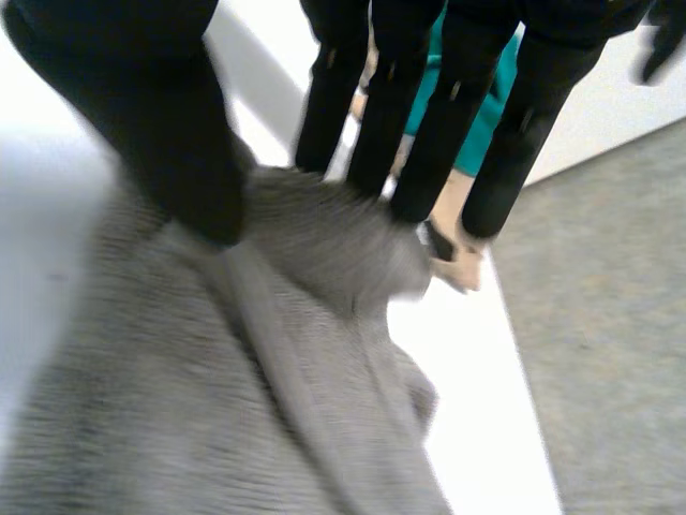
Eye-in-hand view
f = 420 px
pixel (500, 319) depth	69 cm
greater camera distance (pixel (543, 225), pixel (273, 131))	Pixel (543, 225)
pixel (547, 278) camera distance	76 cm
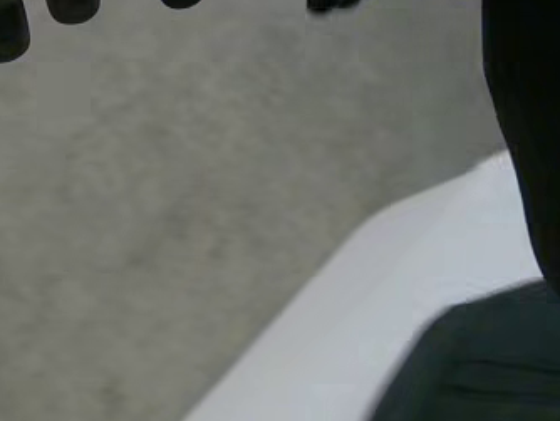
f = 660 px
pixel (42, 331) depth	60 cm
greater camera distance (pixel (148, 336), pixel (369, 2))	Pixel (369, 2)
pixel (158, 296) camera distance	69 cm
